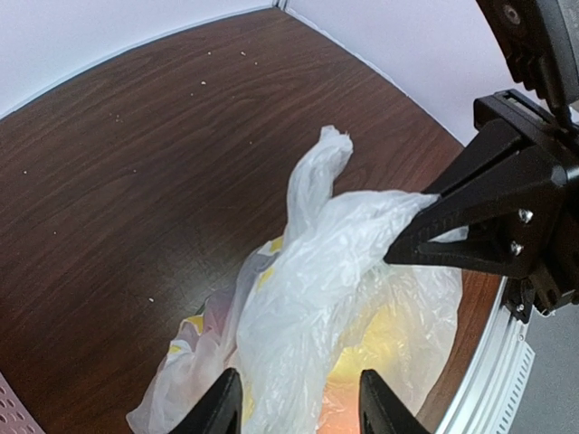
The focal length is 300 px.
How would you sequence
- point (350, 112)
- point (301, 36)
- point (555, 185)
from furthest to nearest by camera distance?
point (301, 36) → point (350, 112) → point (555, 185)

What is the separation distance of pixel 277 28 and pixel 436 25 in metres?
0.32

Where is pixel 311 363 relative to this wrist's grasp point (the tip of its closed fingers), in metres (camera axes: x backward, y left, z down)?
(-0.007, -0.004, -0.004)

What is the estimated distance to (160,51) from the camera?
1.377ft

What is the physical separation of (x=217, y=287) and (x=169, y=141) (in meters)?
0.19

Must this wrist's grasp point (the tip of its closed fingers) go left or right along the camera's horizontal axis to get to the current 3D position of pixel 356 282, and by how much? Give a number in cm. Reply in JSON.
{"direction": "right", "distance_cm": 2.0}

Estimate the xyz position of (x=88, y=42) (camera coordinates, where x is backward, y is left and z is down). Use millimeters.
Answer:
(-348, 335, -294)

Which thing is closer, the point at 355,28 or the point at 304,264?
the point at 304,264

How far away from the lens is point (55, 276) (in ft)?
0.78

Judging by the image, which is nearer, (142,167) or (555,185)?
(555,185)

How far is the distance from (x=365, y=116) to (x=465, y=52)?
25.7cm

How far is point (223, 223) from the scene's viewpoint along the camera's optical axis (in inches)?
12.55

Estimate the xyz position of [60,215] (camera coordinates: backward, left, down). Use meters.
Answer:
(-0.265, 0.260, -0.011)

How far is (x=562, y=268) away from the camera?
10.0 centimetres

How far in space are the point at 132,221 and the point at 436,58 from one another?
59.7 cm

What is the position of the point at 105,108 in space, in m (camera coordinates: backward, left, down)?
(-0.340, 0.263, -0.160)

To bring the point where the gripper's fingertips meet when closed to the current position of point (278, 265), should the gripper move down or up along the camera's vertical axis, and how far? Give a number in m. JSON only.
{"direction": "up", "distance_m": 0.039}

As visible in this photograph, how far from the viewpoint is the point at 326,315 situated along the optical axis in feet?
0.34

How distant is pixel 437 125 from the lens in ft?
1.76

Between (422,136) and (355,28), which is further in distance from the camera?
(355,28)

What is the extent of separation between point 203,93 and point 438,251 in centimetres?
39.2

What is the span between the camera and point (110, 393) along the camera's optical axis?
0.21 m

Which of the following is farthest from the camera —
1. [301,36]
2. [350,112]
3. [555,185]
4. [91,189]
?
[301,36]

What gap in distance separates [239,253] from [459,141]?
19.28 inches

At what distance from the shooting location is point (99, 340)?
0.23 metres

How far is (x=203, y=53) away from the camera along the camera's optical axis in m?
0.44

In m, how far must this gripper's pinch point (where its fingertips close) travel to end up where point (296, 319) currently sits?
0.02
